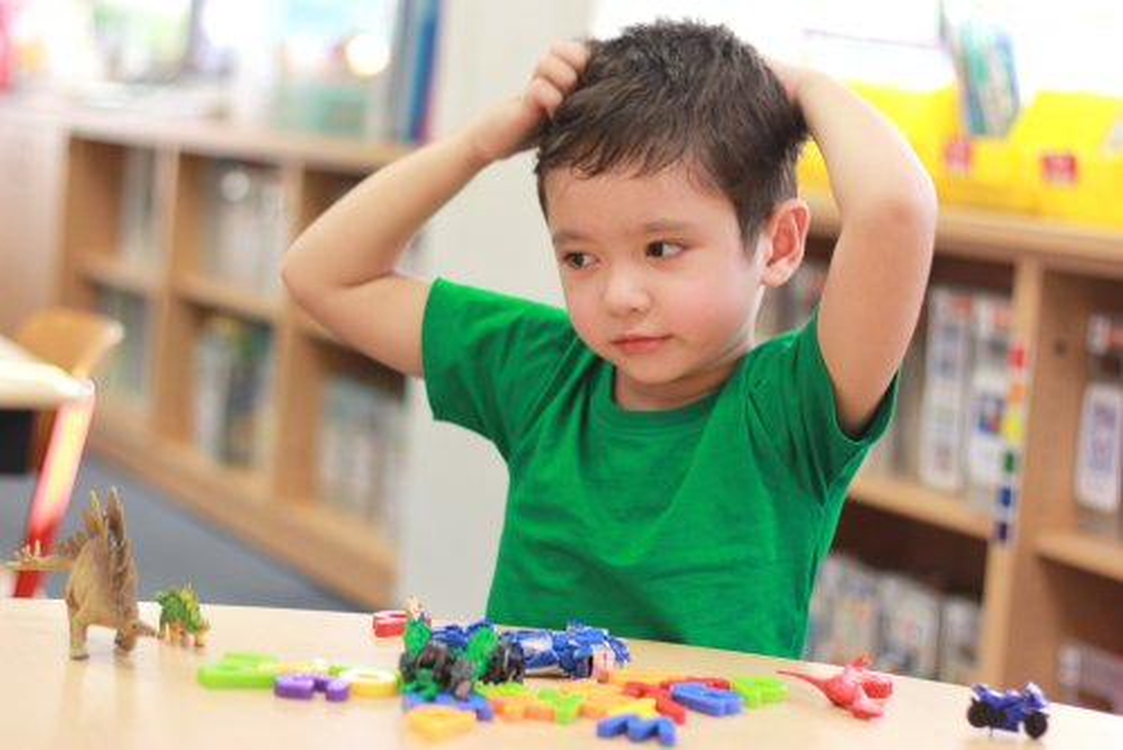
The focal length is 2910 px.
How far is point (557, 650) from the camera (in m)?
1.429
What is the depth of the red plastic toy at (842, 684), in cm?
140.8
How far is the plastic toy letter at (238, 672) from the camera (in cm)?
136.1
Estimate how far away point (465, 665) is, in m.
1.390
